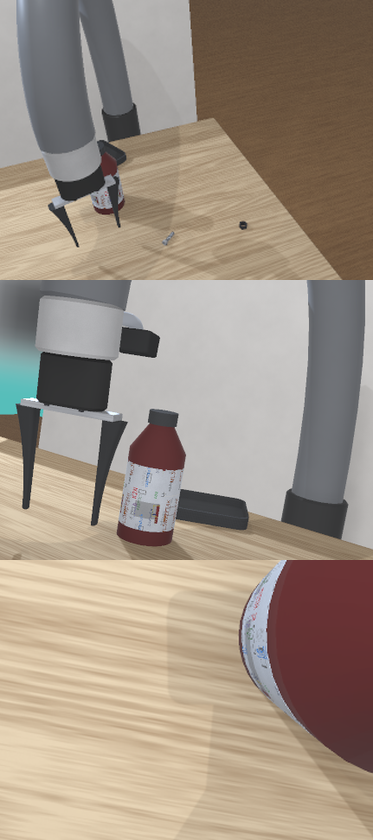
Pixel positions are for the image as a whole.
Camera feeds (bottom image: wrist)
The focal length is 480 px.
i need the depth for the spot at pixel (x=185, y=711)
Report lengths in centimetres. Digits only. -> 18.5
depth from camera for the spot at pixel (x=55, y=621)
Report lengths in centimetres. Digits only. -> 18.3
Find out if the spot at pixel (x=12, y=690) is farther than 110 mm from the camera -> yes
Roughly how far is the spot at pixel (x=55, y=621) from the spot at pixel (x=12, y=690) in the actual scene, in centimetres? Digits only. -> 3.1
